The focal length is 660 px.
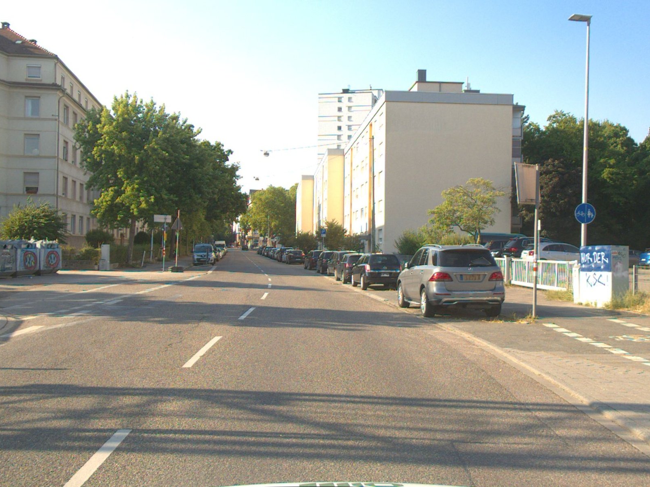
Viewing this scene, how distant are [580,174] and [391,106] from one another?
18752 mm

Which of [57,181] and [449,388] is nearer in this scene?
[449,388]

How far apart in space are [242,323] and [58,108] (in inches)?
1853

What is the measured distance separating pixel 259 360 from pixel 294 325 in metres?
4.68

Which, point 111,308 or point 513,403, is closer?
point 513,403

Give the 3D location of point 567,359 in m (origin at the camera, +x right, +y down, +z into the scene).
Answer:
(3.64, 1.66, 9.92)

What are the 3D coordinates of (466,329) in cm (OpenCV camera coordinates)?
(299, 173, 1389)

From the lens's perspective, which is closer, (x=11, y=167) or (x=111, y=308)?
(x=111, y=308)

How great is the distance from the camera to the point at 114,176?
43602 millimetres

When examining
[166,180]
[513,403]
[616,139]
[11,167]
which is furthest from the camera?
[616,139]

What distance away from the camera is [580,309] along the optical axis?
1732 centimetres

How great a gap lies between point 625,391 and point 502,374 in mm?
1545

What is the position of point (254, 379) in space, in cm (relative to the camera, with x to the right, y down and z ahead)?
(-82, 151, 761)

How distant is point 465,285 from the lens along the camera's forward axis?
15.7 m

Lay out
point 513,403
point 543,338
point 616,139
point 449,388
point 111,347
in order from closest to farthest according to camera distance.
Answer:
point 513,403 → point 449,388 → point 111,347 → point 543,338 → point 616,139

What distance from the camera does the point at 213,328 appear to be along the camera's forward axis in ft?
41.7

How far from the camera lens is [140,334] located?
11.8 metres

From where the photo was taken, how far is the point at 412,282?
1799 cm

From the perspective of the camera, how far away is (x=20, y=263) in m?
29.9

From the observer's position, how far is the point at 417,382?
7739 millimetres

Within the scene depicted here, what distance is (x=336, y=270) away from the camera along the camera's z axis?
126 feet

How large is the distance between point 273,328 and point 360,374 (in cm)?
504

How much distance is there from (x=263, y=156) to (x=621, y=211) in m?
45.2
